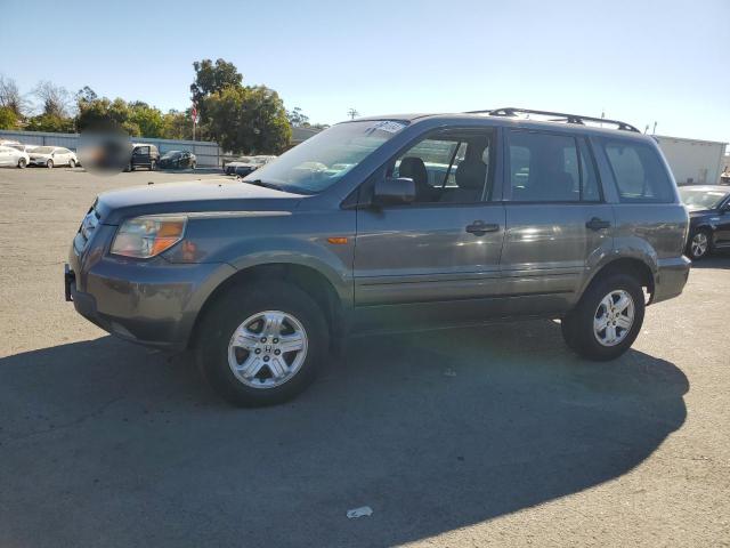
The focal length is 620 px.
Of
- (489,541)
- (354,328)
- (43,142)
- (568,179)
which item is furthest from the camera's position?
(43,142)

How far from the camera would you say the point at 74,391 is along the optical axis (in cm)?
410

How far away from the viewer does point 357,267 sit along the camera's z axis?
4133 mm

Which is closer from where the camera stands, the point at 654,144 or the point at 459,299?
the point at 459,299

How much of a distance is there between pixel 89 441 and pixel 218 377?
799mm

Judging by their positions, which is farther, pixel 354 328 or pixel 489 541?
pixel 354 328

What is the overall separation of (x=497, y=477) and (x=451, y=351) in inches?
84.9

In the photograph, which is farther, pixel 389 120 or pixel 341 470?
pixel 389 120

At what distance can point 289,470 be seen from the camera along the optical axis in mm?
3303

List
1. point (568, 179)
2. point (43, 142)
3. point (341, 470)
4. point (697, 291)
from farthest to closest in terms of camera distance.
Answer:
1. point (43, 142)
2. point (697, 291)
3. point (568, 179)
4. point (341, 470)

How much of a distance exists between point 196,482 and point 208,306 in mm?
1117

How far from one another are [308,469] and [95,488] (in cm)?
106

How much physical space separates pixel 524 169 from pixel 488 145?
1.11 ft

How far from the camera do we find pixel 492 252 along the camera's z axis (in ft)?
15.1

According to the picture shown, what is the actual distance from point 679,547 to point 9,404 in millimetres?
3809

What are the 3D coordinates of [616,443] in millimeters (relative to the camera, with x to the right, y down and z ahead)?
(1573, 1060, 3861)

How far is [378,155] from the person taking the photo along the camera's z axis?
4.29 meters

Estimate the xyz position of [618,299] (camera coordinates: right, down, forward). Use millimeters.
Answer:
(2207, 223, 5367)

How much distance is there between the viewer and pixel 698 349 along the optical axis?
236 inches

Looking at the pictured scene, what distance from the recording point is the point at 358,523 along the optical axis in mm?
2875

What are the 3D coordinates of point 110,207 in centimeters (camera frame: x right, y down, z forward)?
(-162, -42, 393)

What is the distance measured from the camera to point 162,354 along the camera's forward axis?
485 centimetres

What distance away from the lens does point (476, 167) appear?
4848mm
